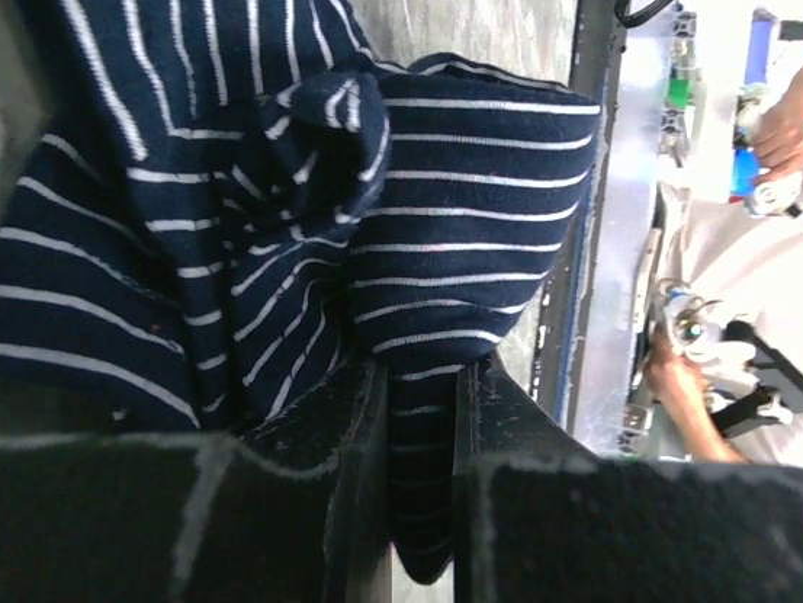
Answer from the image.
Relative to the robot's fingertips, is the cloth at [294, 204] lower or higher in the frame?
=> Higher.
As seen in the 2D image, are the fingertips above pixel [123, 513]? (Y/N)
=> Y.
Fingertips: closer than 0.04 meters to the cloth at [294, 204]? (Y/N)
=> N.
